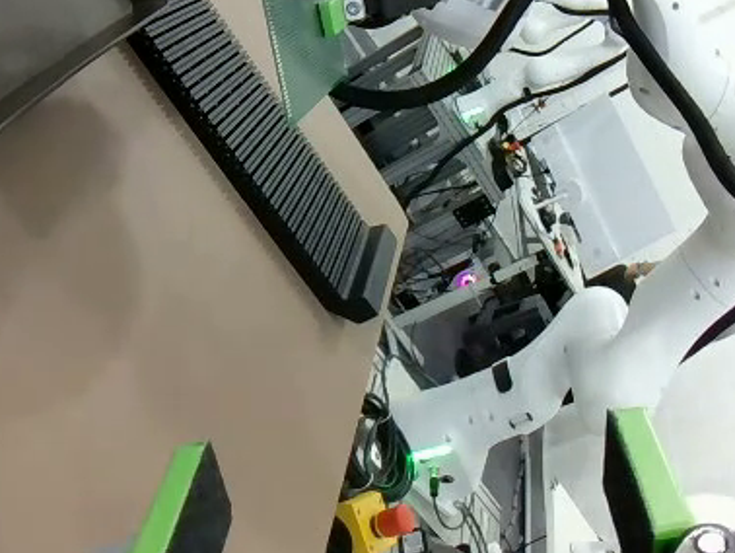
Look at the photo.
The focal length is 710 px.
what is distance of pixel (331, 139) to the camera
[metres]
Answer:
0.97 metres
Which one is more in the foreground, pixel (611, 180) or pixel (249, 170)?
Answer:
pixel (249, 170)
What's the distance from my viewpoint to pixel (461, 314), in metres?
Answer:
3.58 metres
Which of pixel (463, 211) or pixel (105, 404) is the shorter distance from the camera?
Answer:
pixel (105, 404)
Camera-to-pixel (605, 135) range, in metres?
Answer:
2.46 metres
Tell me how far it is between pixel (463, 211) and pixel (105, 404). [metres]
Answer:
2.34 metres
